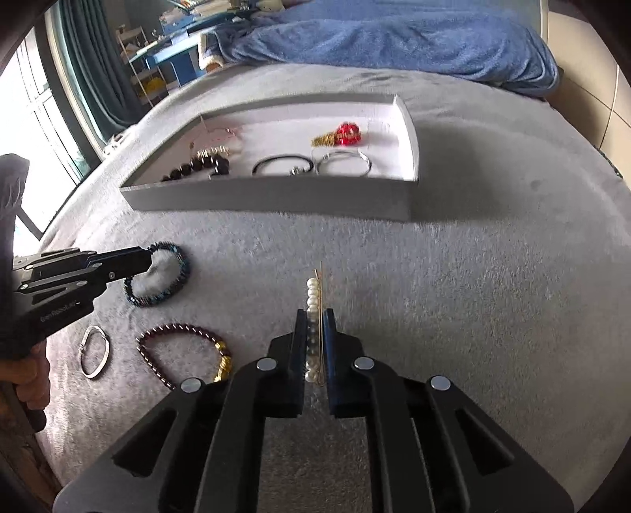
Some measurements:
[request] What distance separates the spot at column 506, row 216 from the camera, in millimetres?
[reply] 154 millimetres
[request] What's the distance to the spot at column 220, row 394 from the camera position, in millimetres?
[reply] 68 millimetres
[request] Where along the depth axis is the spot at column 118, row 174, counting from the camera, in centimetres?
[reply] 31.2 centimetres
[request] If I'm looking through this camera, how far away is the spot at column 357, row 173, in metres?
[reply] 0.198 metres
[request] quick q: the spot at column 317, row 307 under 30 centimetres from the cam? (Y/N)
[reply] Y
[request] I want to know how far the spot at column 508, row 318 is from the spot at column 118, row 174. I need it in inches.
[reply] 21.4 inches
